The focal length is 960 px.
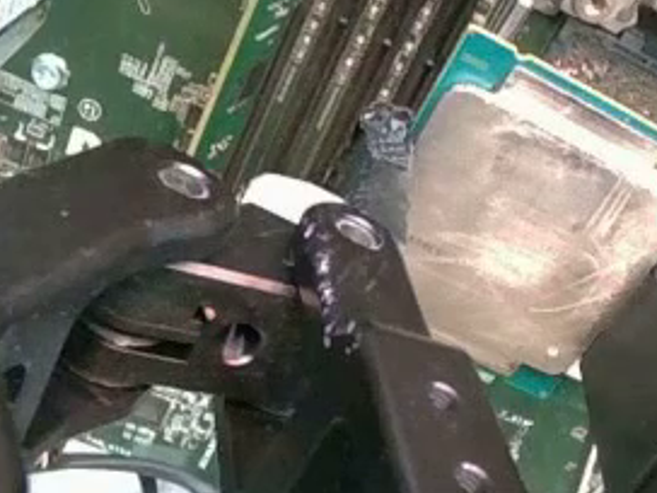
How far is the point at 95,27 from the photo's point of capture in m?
0.218

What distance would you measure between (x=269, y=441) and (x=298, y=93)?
0.123 metres

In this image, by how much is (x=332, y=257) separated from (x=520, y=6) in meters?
0.115

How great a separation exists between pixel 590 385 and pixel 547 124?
42mm

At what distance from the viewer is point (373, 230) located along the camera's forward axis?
0.116m

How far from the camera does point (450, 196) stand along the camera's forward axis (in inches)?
5.48

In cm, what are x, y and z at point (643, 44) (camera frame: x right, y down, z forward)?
(6.7, -4.3, 20.1)

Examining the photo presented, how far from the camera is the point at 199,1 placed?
21.2cm

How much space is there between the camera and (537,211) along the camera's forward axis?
13.9 centimetres

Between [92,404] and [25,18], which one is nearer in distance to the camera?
[92,404]

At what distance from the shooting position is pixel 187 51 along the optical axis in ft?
0.717

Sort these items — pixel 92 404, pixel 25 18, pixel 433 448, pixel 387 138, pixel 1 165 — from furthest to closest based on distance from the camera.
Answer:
pixel 1 165
pixel 25 18
pixel 387 138
pixel 92 404
pixel 433 448

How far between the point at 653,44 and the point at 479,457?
5.83 inches

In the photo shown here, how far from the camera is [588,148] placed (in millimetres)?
134

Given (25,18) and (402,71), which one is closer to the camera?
(25,18)

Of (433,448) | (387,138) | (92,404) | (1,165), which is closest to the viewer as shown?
(433,448)

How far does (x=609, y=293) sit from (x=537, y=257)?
1.4cm

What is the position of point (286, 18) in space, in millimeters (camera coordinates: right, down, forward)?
(-8, -46, 201)

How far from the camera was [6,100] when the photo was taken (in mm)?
230

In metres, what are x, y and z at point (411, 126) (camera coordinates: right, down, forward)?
(0.012, -0.017, 0.141)

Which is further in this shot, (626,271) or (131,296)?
(626,271)

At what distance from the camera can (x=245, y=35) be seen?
0.594ft

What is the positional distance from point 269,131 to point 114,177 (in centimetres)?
12.1
